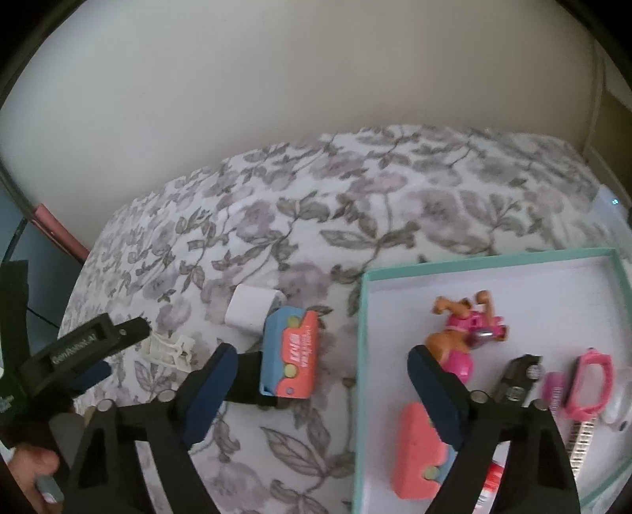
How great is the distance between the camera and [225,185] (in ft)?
1.234

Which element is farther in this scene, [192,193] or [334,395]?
[192,193]

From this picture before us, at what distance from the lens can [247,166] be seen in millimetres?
384

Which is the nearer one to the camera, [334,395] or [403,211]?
[334,395]

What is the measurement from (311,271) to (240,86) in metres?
0.385

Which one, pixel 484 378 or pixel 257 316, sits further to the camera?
pixel 257 316

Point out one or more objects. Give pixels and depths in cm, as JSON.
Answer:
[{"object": "teal tray", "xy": [362, 336], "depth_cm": 16.0}, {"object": "clip", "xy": [168, 348], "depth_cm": 19.4}]

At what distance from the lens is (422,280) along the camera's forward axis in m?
0.185

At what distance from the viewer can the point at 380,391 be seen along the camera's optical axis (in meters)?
0.162

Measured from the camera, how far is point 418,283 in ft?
0.613

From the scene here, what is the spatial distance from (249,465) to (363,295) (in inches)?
6.87

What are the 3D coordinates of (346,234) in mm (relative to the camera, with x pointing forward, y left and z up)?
(242, -26, 45)

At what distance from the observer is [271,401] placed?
0.171 m

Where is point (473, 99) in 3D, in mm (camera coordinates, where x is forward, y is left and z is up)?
(272, -267, 312)

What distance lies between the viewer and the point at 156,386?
21.9 centimetres

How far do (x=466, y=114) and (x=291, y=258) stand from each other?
0.401m

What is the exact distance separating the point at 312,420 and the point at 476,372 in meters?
0.131

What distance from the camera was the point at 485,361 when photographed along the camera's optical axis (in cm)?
14.5
